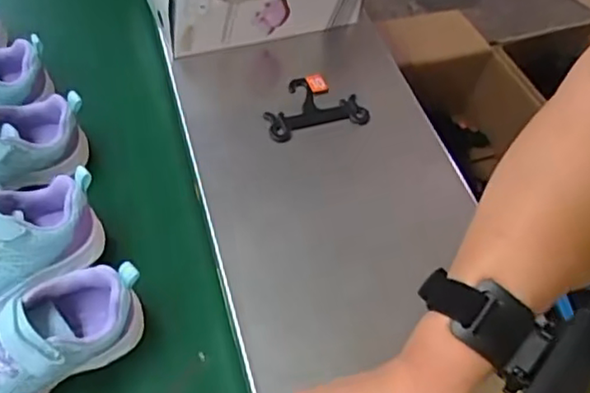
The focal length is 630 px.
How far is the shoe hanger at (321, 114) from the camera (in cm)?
62.3
